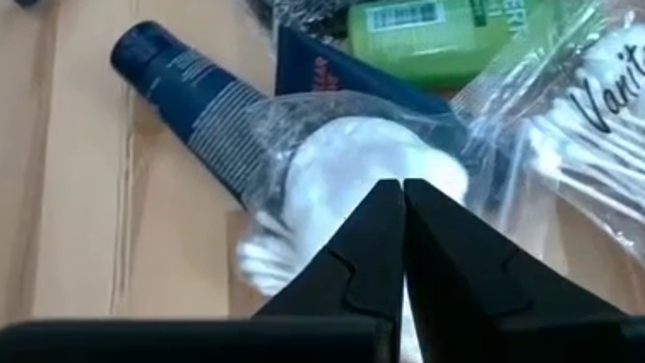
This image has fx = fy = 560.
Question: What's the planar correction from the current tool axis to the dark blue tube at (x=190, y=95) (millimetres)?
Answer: 79 millimetres left, 21 millimetres down

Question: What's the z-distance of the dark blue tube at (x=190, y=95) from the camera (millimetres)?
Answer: ~228 millimetres

